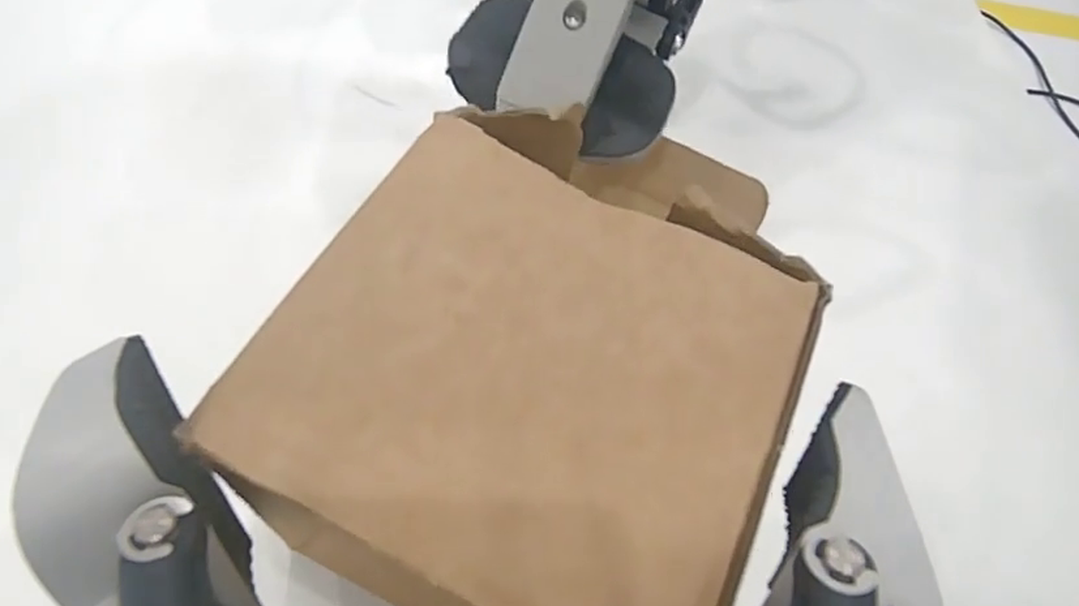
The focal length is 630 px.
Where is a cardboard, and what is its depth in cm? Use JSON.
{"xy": [521, 402], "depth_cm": 9.8}
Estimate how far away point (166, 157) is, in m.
0.219
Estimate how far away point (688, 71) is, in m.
0.267
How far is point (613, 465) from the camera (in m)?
0.095
